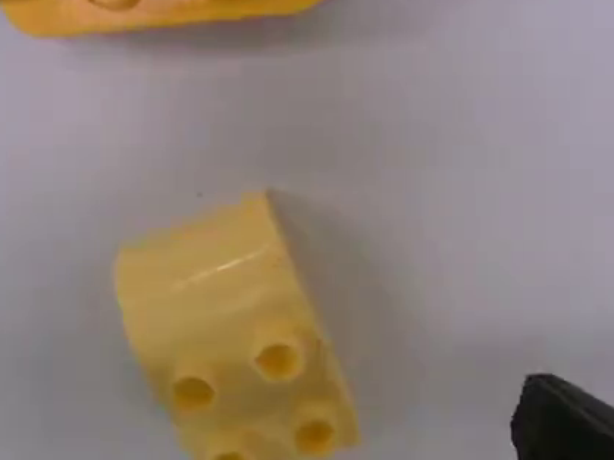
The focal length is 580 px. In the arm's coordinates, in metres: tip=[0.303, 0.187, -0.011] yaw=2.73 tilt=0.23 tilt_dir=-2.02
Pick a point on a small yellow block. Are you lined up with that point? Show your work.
Small yellow block: at (241, 349)
Where the gripper would land: (246, 399)
Gap right in the picture ≈ -0.002 m
Gap up in the picture ≈ 0.009 m
Picture right, in the arm's axes = (cos(yaw), sin(yaw)) = (cos(2.73), sin(2.73)) = (-0.916, 0.400)
Picture up, in the arm's axes = (-sin(yaw), cos(yaw)) = (-0.400, -0.916)
Move = gap right × picture right + gap up × picture up = -0.002 × (-0.916, 0.400) + 0.009 × (-0.400, -0.916) = (-0.002, -0.009) m
Target = tip + move = (0.303, 0.187) + (-0.002, -0.009) = (0.301, 0.178) m
Distance to move = √((-0.002)² + (-0.009)²) = 0.009 m
Lined up (within 0.02 m)? 0.009 < 0.02, so yes
